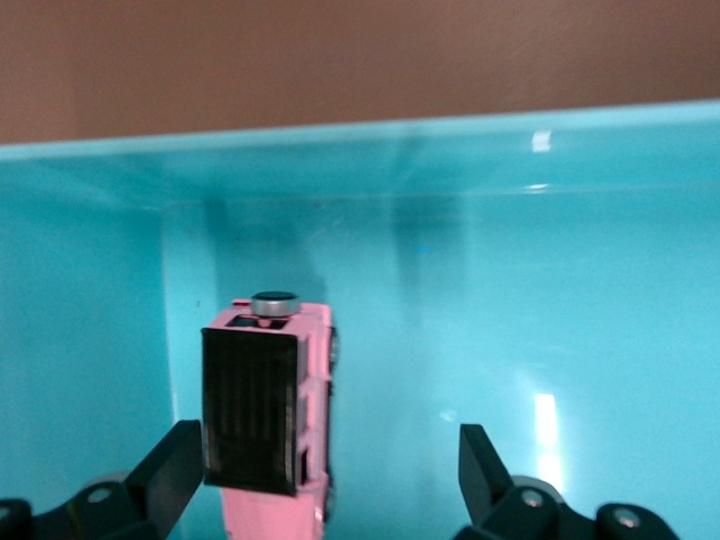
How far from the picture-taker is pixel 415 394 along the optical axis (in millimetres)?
218

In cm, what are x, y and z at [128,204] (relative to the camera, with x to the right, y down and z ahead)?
(-11.0, -3.1, 20.8)

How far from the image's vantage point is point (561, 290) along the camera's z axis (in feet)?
0.665

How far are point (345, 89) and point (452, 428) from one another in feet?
0.573

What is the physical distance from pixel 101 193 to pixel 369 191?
11.6 centimetres

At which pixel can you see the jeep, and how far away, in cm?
(273, 424), 17.3 cm

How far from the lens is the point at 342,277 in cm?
21.8

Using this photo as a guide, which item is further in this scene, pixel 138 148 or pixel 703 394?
pixel 703 394

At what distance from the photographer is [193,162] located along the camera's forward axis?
0.510ft

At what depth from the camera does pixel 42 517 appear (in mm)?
105

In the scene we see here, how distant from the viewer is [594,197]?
0.198 metres

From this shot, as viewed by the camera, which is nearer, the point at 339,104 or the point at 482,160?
the point at 482,160

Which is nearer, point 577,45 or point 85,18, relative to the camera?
point 577,45

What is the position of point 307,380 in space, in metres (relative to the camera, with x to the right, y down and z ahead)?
(-0.022, 0.046, 0.182)

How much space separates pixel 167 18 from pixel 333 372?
20.0cm

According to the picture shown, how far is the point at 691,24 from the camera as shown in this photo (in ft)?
0.616

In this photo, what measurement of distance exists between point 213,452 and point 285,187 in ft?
0.380

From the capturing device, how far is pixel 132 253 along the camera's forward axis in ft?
0.701
